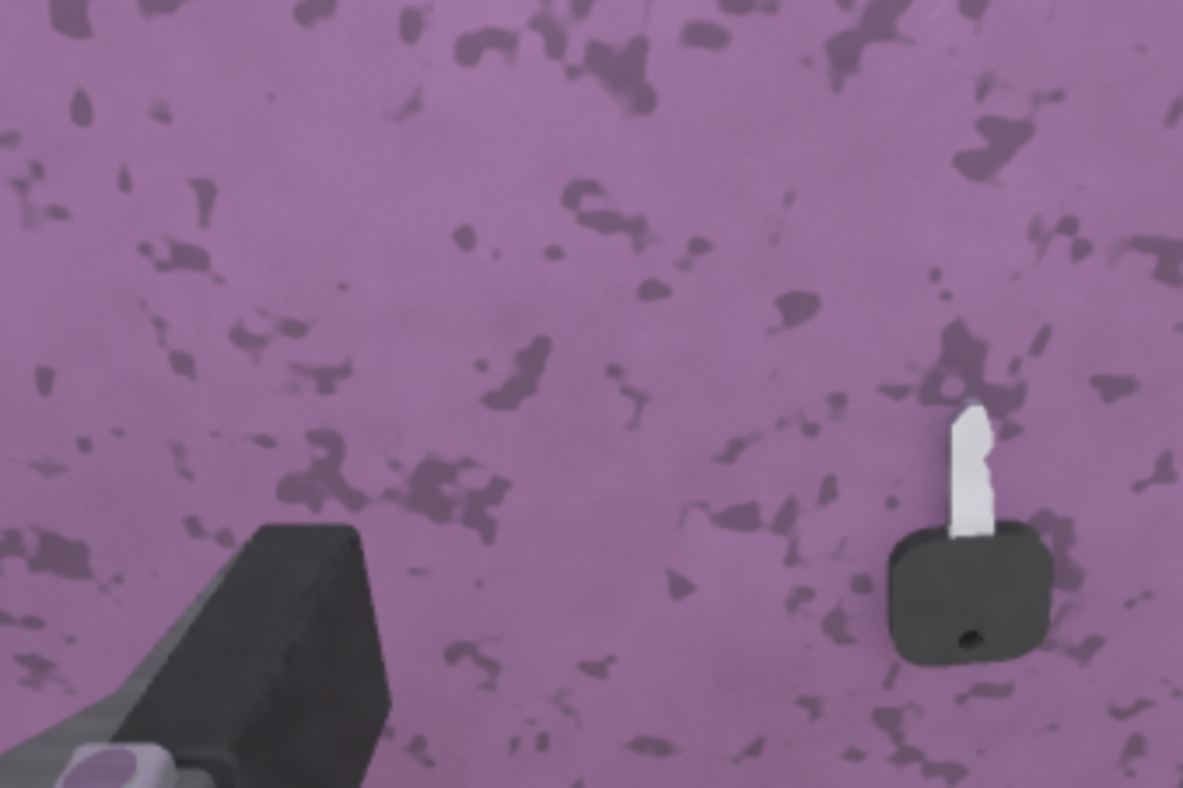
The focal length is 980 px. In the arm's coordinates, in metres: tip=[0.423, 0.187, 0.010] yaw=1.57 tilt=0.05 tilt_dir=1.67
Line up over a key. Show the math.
Key: at (967, 569)
Going straight down, the gripper lands at: (766, 379)
Offset right in the picture ≈ 0.031 m
Offset up in the picture ≈ -0.033 m
Picture right, in the arm's axes = (cos(yaw), sin(yaw)) = (cos(1.57), sin(1.57)) = (0.001, 1.000)
Picture up, in the arm's axes = (-sin(yaw), cos(yaw)) = (-1.000, 0.001)
Move = offset right × picture right + offset up × picture up = 0.031 × (0.001, 1.000) + (-0.033) × (-1.000, 0.001) = (0.033, 0.031) m
Goal = tip + move = (0.423, 0.187) + (0.033, 0.031) = (0.456, 0.218) m
Distance to move = √(0.033² + 0.031²) = 0.045 m
Lined up to begin with (within 0.02 m)? 0.045 ≥ 0.02, so no
